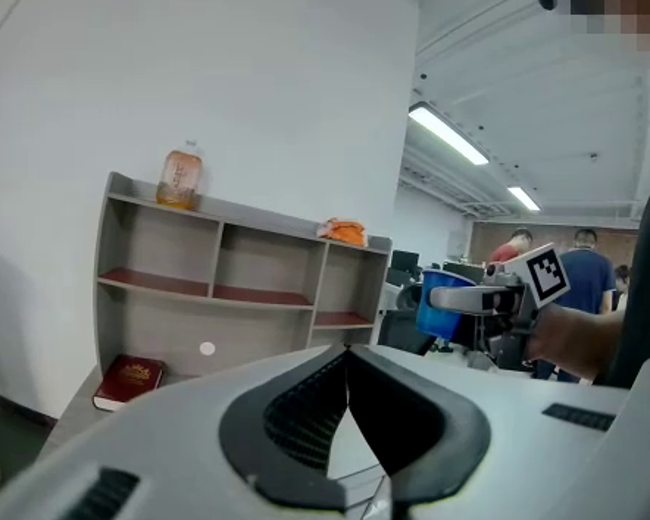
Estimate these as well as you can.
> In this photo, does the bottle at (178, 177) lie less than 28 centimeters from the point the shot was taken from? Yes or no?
no
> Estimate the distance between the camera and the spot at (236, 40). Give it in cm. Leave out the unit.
55.1
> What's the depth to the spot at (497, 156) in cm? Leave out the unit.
235.0
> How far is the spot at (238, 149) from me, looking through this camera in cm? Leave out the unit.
64.8
